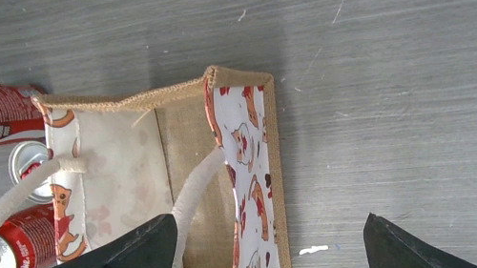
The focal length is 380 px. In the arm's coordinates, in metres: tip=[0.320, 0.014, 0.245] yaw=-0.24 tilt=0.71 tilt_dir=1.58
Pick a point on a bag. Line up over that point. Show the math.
Bag: pixel (147, 148)
Spot straight below the gripper: (322, 151)
Gap right in the image ≈ -0.166 m
Gap up in the image ≈ 0.006 m
Image right, in the arm's axes = (cos(yaw), sin(yaw)) = (cos(-0.24), sin(-0.24)) = (0.971, -0.238)
Image up, in the arm's axes = (-sin(yaw), cos(yaw)) = (0.238, 0.971)
Move = gap right * image right + gap up * image up = -0.166 * (0.971, -0.238) + 0.006 * (0.238, 0.971) = (-0.160, 0.045) m
Goal = tip + move = (0.320, 0.014) + (-0.160, 0.045) = (0.160, 0.059) m
Distance to move = sqrt((-0.160)^2 + 0.045^2) = 0.166 m
Lined up to begin with (within 0.02 m)? 0.166 >= 0.02, so no
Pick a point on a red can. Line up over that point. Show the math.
Red can: pixel (7, 117)
Spot straight below the gripper: (322, 151)
Gap right in the image ≈ -0.306 m
Gap up in the image ≈ 0.036 m
Image right, in the arm's axes = (cos(yaw), sin(yaw)) = (cos(-0.24), sin(-0.24)) = (0.971, -0.238)
Image up, in the arm's axes = (-sin(yaw), cos(yaw)) = (0.238, 0.971)
Move = gap right * image right + gap up * image up = -0.306 * (0.971, -0.238) + 0.036 * (0.238, 0.971) = (-0.289, 0.108) m
Goal = tip + move = (0.320, 0.014) + (-0.289, 0.108) = (0.031, 0.122) m
Distance to move = sqrt((-0.289)^2 + 0.108^2) = 0.309 m
Lined up to begin with (within 0.02 m)? 0.309 >= 0.02, so no
